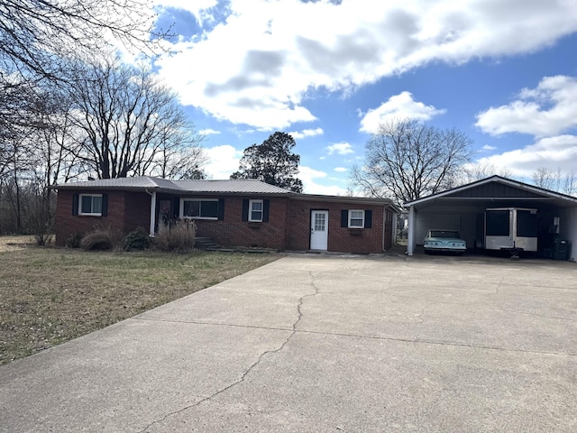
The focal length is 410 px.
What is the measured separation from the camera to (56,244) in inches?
813

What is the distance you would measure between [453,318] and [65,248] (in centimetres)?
1851

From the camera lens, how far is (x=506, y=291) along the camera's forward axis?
31.5 feet

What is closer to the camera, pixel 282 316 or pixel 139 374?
pixel 139 374

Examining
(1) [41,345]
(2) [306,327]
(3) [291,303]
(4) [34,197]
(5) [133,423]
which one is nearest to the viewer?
(5) [133,423]

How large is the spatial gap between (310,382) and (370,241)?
16.3m

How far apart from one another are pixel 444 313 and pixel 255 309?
332cm

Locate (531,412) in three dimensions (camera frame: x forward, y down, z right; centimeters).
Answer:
(341, 165, 204)

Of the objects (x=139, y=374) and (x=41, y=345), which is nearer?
(x=139, y=374)

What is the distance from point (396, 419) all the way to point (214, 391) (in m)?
1.61

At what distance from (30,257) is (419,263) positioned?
1482cm

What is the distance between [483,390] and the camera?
3.87 meters

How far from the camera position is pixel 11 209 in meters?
32.5

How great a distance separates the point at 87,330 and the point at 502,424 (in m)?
5.18

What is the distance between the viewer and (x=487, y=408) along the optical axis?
11.4 ft

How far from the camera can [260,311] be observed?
22.9 ft

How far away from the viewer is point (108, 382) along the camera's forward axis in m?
3.88

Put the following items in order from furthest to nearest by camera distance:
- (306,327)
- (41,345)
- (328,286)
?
(328,286)
(306,327)
(41,345)

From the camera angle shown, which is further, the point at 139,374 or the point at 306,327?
the point at 306,327

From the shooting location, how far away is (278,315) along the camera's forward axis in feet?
22.1

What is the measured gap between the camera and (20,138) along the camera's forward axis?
5898mm

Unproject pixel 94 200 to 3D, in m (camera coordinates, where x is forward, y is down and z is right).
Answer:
(20.73, -0.81, -9.93)

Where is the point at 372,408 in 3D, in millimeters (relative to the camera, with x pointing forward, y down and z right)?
(3436, 1622, 714)
